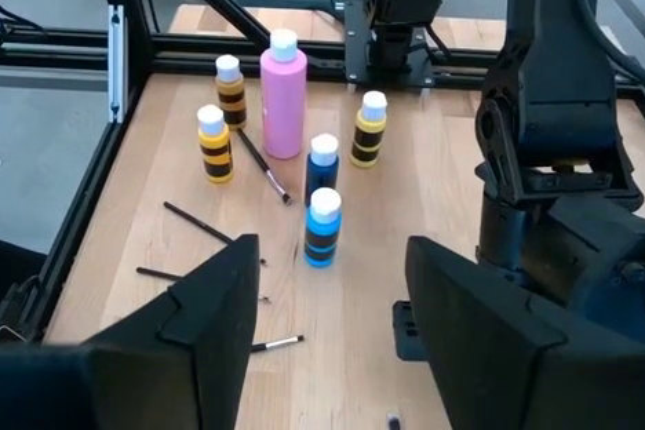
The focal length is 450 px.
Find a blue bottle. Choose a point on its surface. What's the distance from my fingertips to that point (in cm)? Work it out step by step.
Where the fingertips would meet: pixel (339, 254), depth ≈ 10.9 cm
Blue bottle: pixel (323, 211), depth ≈ 40.3 cm
Forward = object depth - fingertip depth = 40.3 - 10.9 = 29.4 cm
Right of the fingertips ≈ 1.4 cm
Down from the fingertips ≈ 1.1 cm
Straight-line distance = sqrt(forward^2 + right^2 + down^2) = sqrt(29.4^2 + 1.4^2 + 1.1^2) = 29.5 cm
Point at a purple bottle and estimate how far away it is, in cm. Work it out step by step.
Location: (284, 58)
Opposite edges: (262, 94), (305, 94)
Apparent size = 305 - 262 = 43 px
Actual size ≈ 4.7 cm
Depth = focal length * actual size / apparent size = 450 * 4.7 / 43 = 49.2 cm
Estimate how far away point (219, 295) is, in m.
0.072
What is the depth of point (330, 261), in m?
0.467
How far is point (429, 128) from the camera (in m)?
0.605
